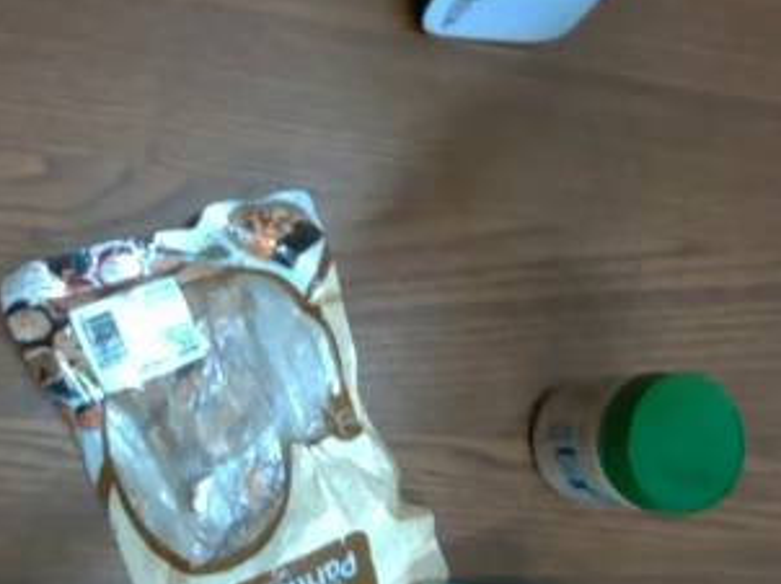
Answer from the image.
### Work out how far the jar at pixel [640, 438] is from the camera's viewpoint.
0.377 metres

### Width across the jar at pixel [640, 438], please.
0.060 metres

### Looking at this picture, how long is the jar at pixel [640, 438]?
0.099 metres

